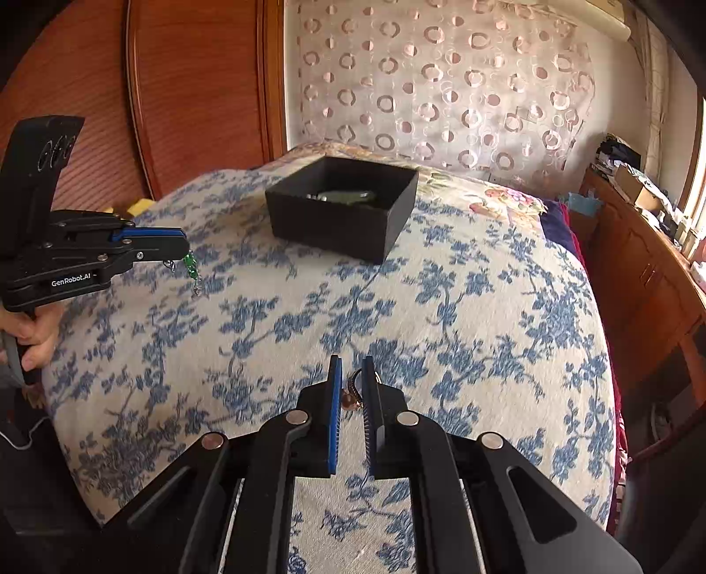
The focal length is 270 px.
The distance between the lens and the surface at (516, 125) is 1.4 meters.
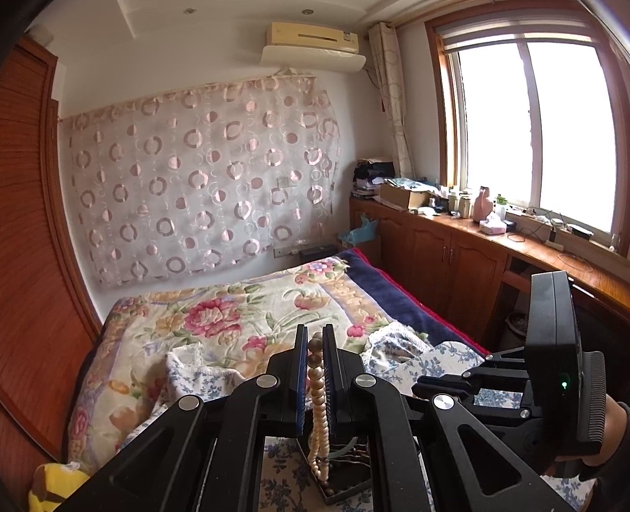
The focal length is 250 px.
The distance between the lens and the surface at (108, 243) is 1.5 meters.
